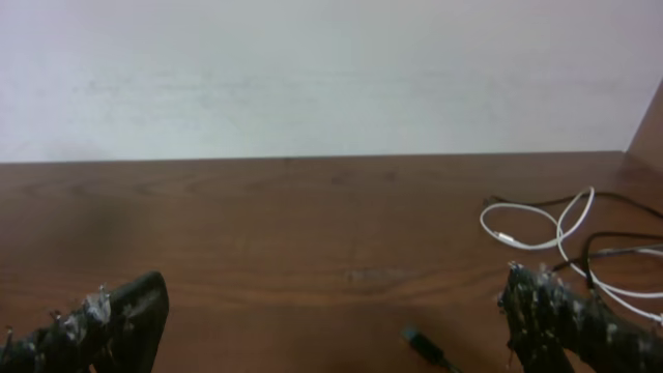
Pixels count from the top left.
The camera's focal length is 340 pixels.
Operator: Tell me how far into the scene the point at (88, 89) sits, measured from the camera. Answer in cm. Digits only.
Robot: 58.6
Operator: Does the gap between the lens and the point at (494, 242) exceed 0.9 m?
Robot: nope
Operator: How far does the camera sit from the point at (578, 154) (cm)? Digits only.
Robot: 63.5
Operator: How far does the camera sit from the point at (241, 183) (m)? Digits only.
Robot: 0.570
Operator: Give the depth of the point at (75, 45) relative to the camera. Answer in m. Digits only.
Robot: 0.551
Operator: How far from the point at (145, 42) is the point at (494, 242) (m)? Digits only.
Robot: 0.611
